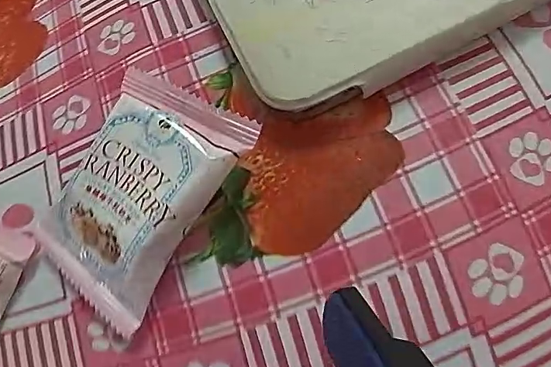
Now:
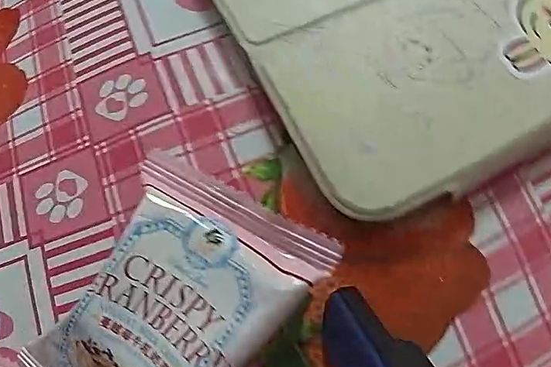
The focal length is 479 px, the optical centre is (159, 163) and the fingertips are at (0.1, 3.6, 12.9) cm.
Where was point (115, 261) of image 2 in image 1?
[96, 145]
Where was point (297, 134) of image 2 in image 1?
[237, 50]
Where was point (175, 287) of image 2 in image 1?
[137, 160]
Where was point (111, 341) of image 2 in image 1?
[92, 203]
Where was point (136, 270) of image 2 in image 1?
[111, 150]
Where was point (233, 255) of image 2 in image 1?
[178, 135]
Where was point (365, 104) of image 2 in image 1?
[291, 23]
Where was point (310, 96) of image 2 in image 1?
[248, 21]
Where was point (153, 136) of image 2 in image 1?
[138, 63]
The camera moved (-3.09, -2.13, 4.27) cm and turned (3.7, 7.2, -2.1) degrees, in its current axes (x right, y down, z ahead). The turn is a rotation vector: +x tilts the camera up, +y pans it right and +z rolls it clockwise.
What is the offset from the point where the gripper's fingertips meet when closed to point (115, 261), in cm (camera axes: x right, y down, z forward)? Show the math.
Same point in image 1: (96, 145)
Lens distortion: small
Corrected for the turn = (96, 145) rotated by (-3.7, -7.2, 2.1) degrees = (34, 172)
Parallax in y = 172 - 261 = -89 px
Pixels from centre = 172 - 163 = 9 px
Depth = (focal length * move down - pixels from centre * move ahead) / parallax = (479 * (-2.13) - 9 * 4.27) / (-89) = (-1020.27 - 38.43) / (-89) = -1058.7 / (-89) = 11.9 cm
Right of the camera = (x - centre x) * depth / focal length = (115 - 159) * 11.9 / 479 = -1.1 cm
Down from the camera = (y - centre y) * depth / focal length = (261 - 163) * 11.9 / 479 = 2.4 cm
Offset = (right, down, depth) - fingertips = (-1.1, 2.4, 11.9) - (0.1, 3.6, 12.9) = (-1.2, -1.2, -1.0) cm
Between the fingers? maybe
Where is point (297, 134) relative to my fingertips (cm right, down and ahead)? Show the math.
Same point in image 1: (237, 50)
Lens distortion: small
Corrected for the turn = (237, 50) rotated by (-3.7, -7.2, 2.1) degrees = (179, 85)
Parallax in x = 179 - 297 = -118 px
Pixels from centre = 179 - 159 = 20 px
Depth = (focal length * move right - pixels from centre * move ahead) / parallax = (479 * (-3.09) - 20 * 4.27) / (-118) = (-1480.11 - 85.4) / (-118) = -1565.51 / (-118) = 13.3 cm
Right of the camera = (x - centre x) * depth / focal length = (297 - 159) * 13.3 / 479 = 3.8 cm
Down from the camera = (y - centre y) * depth / focal length = (134 - 163) * 13.3 / 479 = -0.8 cm
Offset = (right, down, depth) - fingertips = (3.8, -0.8, 13.3) - (0.1, 3.6, 12.9) = (3.7, -4.4, 0.4) cm
Between the fingers? no
